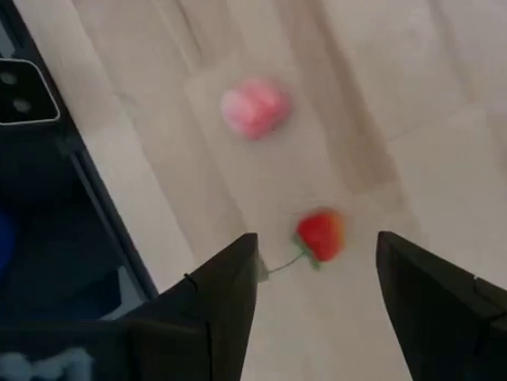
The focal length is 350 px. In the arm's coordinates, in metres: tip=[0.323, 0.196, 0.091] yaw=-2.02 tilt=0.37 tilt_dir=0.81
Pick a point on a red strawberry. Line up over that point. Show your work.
Red strawberry: at (318, 238)
Spot straight below the gripper: (361, 182)
Gap right in the image ≈ -0.019 m
Gap up in the image ≈ -0.030 m
Image right, in the arm's axes = (cos(yaw), sin(yaw)) = (cos(-2.02), sin(-2.02)) = (-0.434, -0.901)
Image up, in the arm's axes = (-sin(yaw), cos(yaw)) = (0.901, -0.434)
Move = gap right * image right + gap up * image up = -0.019 * (-0.434, -0.901) + (-0.030) * (0.901, -0.434) = (-0.019, 0.030) m
Target = tip + move = (0.323, 0.196) + (-0.019, 0.030) = (0.304, 0.226) m
Distance to move = sqrt((-0.019)^2 + 0.030^2) = 0.036 m
Lined up already (within 0.02 m)? 0.036 >= 0.02, so no
